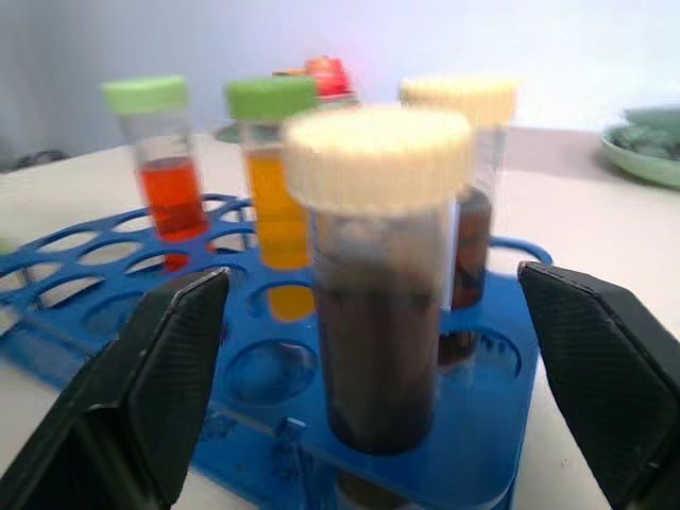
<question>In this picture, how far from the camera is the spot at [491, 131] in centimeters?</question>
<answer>around 11.9 cm</answer>
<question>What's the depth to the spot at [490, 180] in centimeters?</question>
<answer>around 12.9 cm</answer>
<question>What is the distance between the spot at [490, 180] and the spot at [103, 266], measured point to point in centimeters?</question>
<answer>around 17.2 cm</answer>
